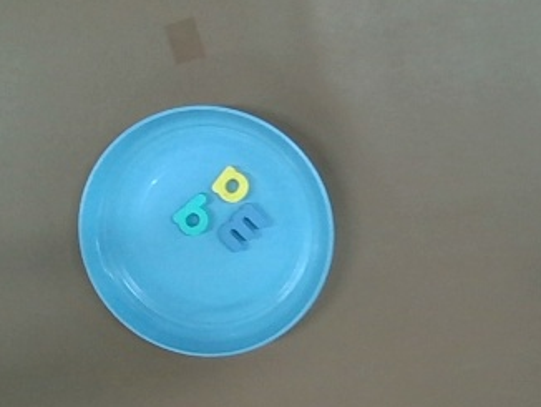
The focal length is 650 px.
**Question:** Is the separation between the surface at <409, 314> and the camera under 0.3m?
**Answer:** no

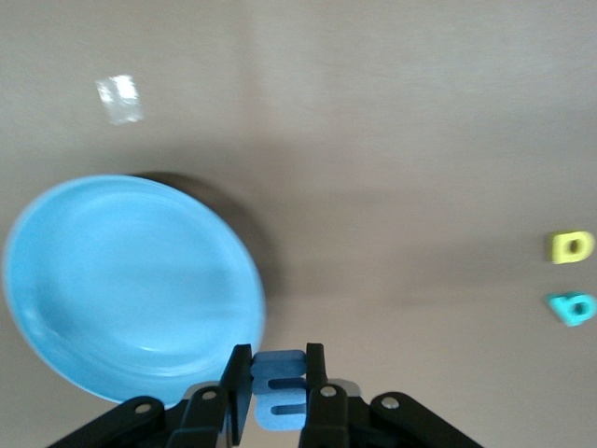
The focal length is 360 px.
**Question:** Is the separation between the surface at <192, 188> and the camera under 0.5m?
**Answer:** yes

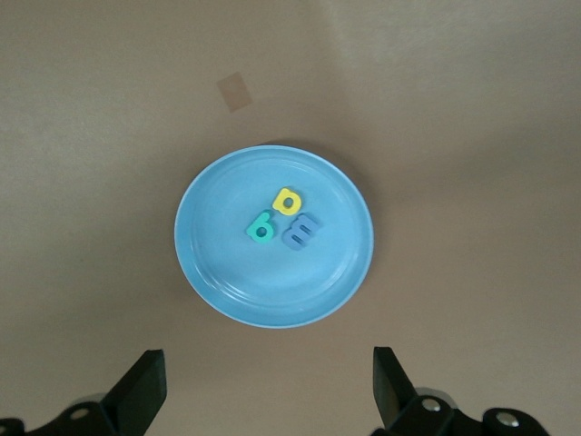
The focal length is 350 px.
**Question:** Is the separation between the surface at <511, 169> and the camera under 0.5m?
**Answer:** yes

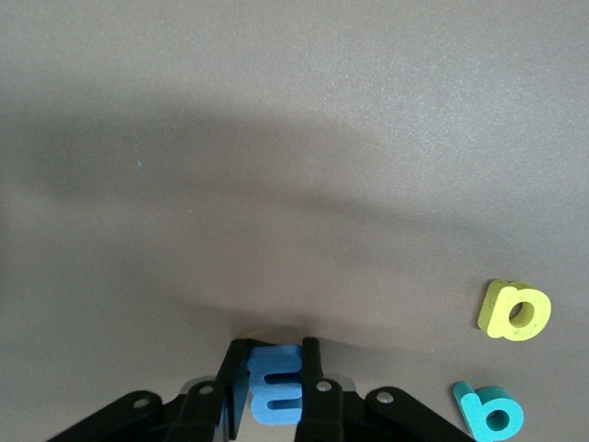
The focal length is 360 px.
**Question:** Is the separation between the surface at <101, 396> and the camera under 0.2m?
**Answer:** yes

